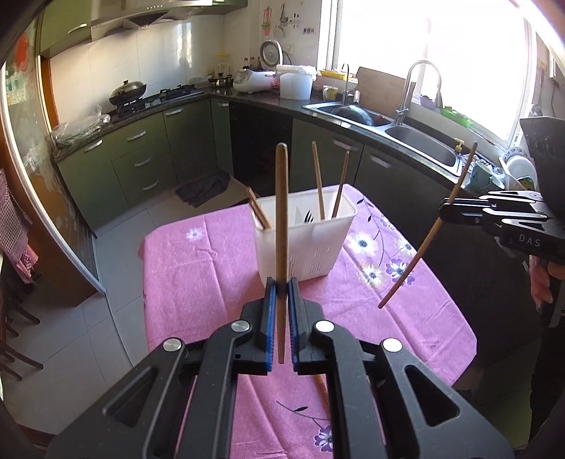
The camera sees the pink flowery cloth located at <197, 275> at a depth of 390 millimetres.
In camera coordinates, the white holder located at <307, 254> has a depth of 327 millimetres.
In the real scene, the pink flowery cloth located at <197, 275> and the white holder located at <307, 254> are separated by 214 millimetres, point to point.
